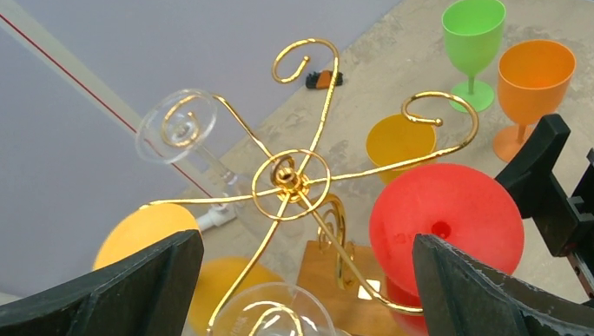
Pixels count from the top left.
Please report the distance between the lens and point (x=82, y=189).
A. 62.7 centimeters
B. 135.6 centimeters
A.
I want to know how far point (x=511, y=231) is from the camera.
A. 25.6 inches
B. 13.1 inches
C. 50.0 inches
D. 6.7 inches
D.
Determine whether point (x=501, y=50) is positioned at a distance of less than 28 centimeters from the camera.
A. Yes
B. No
B.
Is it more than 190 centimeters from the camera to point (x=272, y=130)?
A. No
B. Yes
A.
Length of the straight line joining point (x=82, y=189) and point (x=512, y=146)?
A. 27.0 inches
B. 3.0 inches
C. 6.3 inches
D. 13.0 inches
A.
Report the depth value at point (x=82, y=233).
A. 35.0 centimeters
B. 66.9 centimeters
B.
